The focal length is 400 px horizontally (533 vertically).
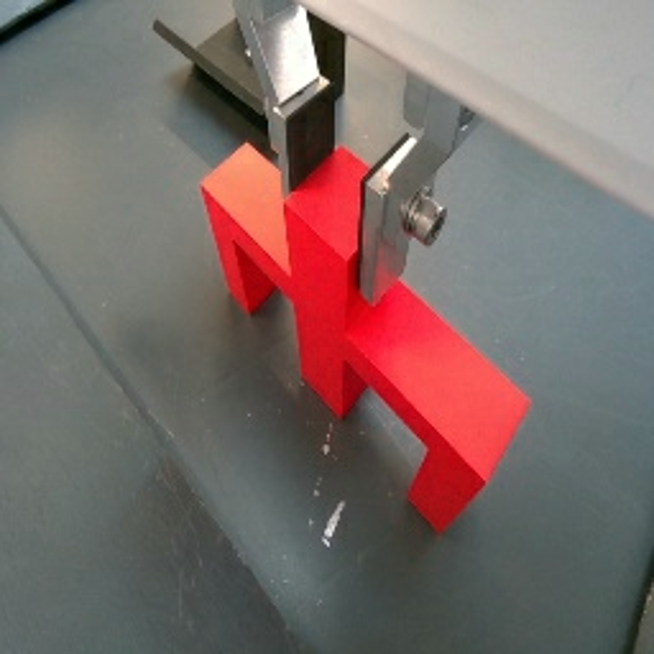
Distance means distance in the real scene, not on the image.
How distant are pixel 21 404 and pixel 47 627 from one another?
7.8cm

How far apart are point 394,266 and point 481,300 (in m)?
0.127

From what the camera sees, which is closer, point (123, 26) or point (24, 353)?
point (24, 353)

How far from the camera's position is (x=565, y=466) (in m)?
0.202

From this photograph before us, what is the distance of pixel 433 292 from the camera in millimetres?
245

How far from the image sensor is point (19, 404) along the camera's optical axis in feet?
0.609

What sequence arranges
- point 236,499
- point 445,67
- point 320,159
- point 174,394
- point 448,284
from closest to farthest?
point 445,67
point 320,159
point 236,499
point 174,394
point 448,284

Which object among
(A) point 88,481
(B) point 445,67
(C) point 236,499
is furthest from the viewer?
(C) point 236,499

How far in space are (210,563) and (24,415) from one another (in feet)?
0.336

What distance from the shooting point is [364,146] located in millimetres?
296

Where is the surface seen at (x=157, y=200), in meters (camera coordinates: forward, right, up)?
(0.279, -0.114, 0.067)

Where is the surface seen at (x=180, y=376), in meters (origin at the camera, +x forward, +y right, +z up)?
(0.226, -0.079, -0.021)

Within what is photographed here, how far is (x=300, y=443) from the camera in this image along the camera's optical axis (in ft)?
0.688

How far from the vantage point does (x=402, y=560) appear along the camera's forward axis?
0.612 ft

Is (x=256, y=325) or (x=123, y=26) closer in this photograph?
(x=256, y=325)

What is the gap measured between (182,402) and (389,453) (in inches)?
4.49

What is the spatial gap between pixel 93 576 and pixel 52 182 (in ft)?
0.747

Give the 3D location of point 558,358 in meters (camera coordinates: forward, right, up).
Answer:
(0.225, 0.136, -0.014)

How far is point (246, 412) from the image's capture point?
21.7 centimetres

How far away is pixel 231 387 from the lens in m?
0.223

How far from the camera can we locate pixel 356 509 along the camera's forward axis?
196 mm

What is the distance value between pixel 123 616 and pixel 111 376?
0.096 metres
